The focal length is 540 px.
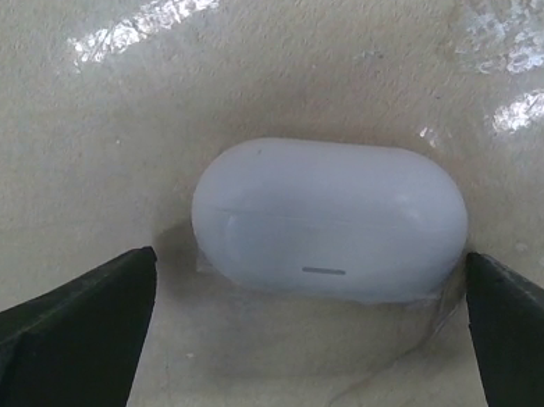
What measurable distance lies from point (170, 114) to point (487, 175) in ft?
0.281

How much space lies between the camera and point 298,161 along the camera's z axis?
126 millimetres

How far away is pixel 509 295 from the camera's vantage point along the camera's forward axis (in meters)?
0.105

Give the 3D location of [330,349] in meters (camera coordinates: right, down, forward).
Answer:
(0.018, 0.044, 0.164)

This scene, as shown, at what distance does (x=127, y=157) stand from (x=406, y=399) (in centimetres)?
11.0

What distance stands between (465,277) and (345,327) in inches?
1.50

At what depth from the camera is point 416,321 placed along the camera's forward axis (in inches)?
6.18

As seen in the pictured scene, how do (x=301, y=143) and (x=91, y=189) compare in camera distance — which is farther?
(x=91, y=189)

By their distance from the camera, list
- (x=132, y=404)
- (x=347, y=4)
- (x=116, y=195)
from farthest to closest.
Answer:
(x=132, y=404)
(x=116, y=195)
(x=347, y=4)

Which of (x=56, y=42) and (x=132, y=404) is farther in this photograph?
(x=132, y=404)

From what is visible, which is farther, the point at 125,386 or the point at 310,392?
the point at 310,392

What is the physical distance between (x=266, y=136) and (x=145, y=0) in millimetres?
45

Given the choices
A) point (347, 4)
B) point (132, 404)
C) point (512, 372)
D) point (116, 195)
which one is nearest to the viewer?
point (512, 372)

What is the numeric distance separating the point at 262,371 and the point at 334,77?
92 mm

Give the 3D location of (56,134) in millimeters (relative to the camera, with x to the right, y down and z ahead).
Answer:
(-58, -19, 153)

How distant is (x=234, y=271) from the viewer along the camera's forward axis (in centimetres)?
13.5

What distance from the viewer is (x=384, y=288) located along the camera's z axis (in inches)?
5.21

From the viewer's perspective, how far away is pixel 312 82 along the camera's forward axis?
5.40 inches

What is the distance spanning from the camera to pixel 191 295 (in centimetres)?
16.5

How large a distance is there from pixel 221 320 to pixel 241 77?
0.072 meters

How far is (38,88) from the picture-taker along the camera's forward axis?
149 mm

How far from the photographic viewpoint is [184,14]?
136mm

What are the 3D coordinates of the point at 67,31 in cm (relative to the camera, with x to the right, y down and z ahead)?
(-5.2, -4.4, 14.2)
